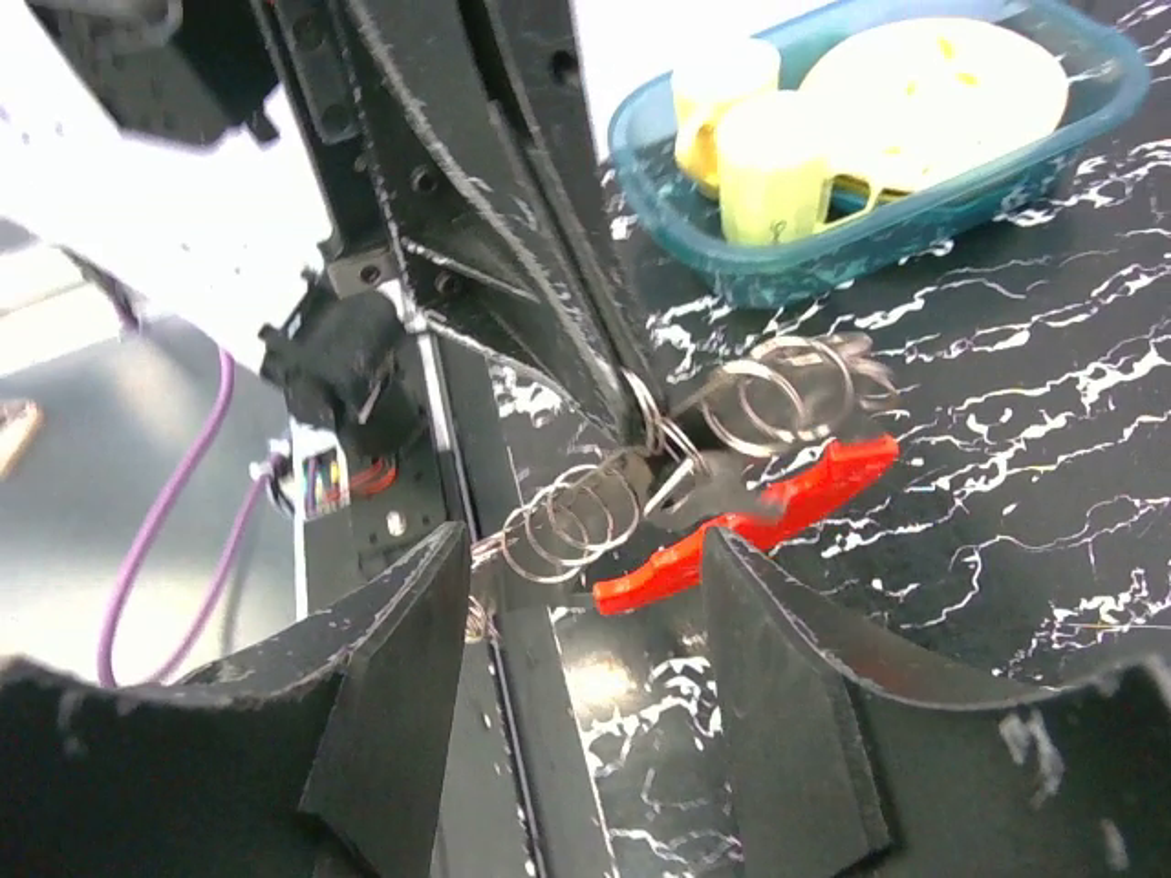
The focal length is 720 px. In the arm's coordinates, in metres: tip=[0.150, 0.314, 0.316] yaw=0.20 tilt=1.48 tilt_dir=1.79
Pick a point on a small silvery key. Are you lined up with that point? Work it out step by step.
Small silvery key: pixel (681, 483)
Where the gripper would land, going straight down: (699, 789)
Gap right in the picture ≈ 0.020 m (as if seen from straight overhead; perspective puts the point's pixel left of the landing spot)
Gap up in the picture ≈ 0.015 m
Picture right, in the arm's axes = (cos(yaw), sin(yaw)) = (cos(0.20), sin(0.20)) = (0.980, 0.199)
Picture up, in the arm's axes = (-sin(yaw), cos(yaw)) = (-0.199, 0.980)
Move = gap right · picture right + gap up · picture up = 0.020 · (0.980, 0.199) + 0.015 · (-0.199, 0.980) = (0.017, 0.019) m
Target = tip + move = (0.150, 0.314) + (0.017, 0.019) = (0.167, 0.333) m
Length of the move = √(0.017² + 0.019²) = 0.025 m
Lined up (within 0.02 m)? 0.025 ≥ 0.02, so no
